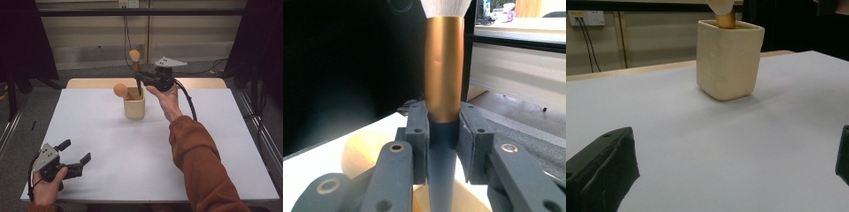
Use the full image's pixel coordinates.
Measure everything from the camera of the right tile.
open gripper how much for the cup near (729, 60), in cm? Tell me briefly. 9.8 centimetres wide.
